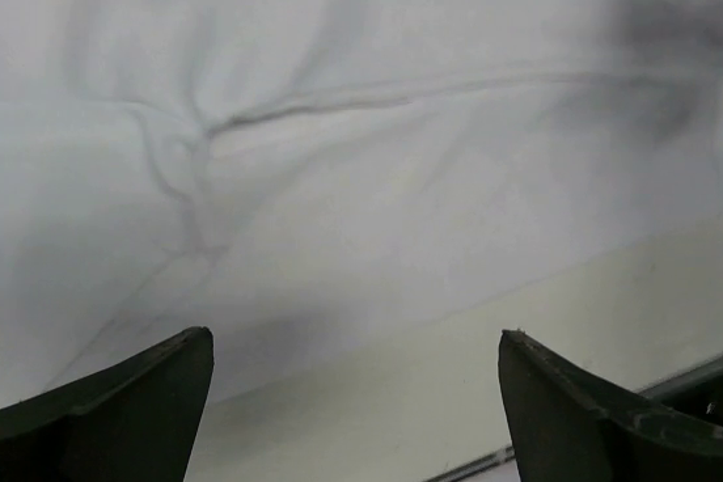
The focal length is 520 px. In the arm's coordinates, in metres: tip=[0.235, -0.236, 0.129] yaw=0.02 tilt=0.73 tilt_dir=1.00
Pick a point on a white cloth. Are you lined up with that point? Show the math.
White cloth: at (304, 160)
Spot straight below the gripper: (255, 253)
Offset right in the image ≈ 0.026 m
Offset up in the image ≈ 0.043 m
Image right, in the arm's axes = (cos(yaw), sin(yaw)) = (cos(0.02), sin(0.02)) = (1.000, 0.020)
Image up, in the arm's axes = (-sin(yaw), cos(yaw)) = (-0.020, 1.000)
Move = offset right × image right + offset up × image up = 0.026 × (1.000, 0.020) + 0.043 × (-0.020, 1.000) = (0.025, 0.044) m
Goal = tip + move = (0.235, -0.236) + (0.025, 0.044) = (0.260, -0.192) m
Length of the move = √(0.025² + 0.044²) = 0.051 m
Lined up (within 0.02 m)? 0.051 ≥ 0.02, so no
